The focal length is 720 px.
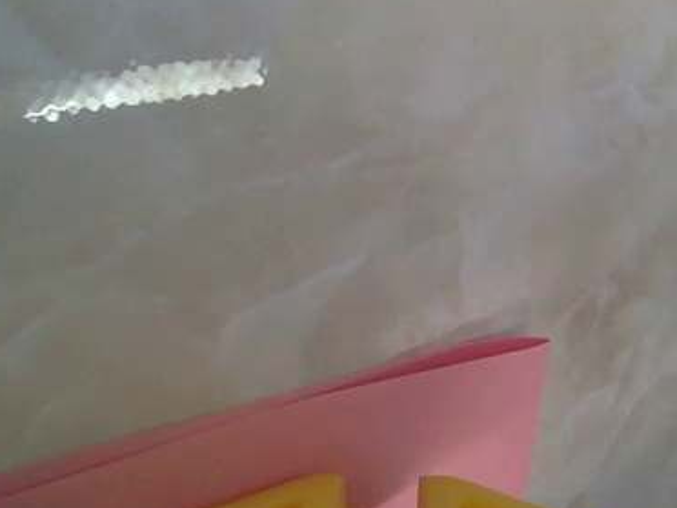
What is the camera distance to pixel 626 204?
0.12 m

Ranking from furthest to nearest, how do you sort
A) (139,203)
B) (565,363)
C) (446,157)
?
(565,363) → (446,157) → (139,203)

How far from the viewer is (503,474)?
118mm

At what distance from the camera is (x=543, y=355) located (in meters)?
0.12

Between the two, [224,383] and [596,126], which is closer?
[224,383]

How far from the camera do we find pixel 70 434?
0.231 ft

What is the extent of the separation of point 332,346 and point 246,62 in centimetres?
3.6

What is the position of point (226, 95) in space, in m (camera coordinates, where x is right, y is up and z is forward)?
(-0.011, 0.016, 0.073)

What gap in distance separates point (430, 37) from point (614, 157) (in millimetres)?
48

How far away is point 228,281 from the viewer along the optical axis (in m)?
0.08

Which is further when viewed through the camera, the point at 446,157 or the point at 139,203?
the point at 446,157

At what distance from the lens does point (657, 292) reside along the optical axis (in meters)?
0.14

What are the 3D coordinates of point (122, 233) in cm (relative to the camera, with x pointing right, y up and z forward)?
(-2.1, 0.2, 6.9)

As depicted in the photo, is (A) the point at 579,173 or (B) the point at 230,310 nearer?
(B) the point at 230,310

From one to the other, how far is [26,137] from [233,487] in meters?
0.04

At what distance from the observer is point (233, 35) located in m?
0.07

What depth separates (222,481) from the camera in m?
0.08

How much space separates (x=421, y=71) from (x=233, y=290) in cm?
3.6

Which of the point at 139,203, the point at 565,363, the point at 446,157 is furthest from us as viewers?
the point at 565,363

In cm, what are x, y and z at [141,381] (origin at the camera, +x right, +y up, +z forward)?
(-2.0, -1.3, 7.4)

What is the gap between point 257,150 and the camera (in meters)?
0.08

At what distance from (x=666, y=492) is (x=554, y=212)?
0.09 metres

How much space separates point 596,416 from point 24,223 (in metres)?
0.11
